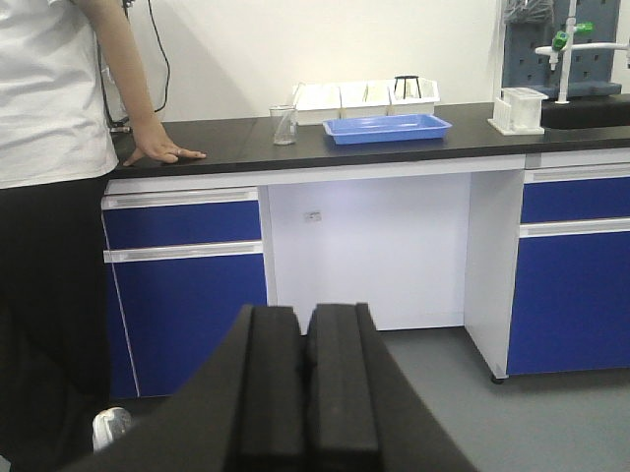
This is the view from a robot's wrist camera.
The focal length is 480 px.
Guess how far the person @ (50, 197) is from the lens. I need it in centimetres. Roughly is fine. 98 centimetres
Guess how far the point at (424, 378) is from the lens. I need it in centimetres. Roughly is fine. 152 centimetres
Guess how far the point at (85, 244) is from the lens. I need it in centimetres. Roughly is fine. 105 centimetres
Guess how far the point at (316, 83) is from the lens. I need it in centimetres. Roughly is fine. 180 centimetres
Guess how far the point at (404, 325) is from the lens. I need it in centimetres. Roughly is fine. 172 centimetres
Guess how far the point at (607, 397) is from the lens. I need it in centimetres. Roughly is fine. 139 centimetres
